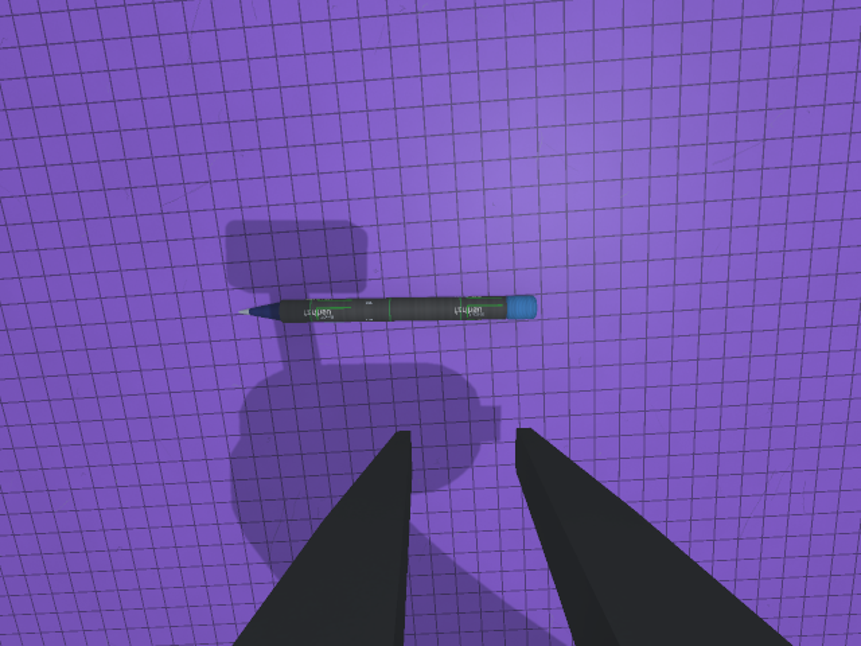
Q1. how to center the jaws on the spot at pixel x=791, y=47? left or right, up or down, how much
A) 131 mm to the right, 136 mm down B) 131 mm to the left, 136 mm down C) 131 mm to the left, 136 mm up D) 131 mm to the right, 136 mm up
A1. D)

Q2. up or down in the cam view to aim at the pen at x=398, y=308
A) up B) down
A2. A)

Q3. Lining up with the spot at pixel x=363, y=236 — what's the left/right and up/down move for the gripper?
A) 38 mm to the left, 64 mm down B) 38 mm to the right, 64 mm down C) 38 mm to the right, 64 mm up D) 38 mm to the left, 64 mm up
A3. D)

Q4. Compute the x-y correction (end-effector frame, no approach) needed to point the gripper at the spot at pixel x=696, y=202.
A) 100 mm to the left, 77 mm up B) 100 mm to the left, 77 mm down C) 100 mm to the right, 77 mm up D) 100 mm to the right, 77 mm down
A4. C)

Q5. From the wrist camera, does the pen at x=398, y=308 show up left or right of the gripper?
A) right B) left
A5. B)

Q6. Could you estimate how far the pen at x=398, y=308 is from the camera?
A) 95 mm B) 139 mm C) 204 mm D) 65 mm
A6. C)

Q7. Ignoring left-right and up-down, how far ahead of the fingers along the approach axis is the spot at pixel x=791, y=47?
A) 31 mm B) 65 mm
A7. B)

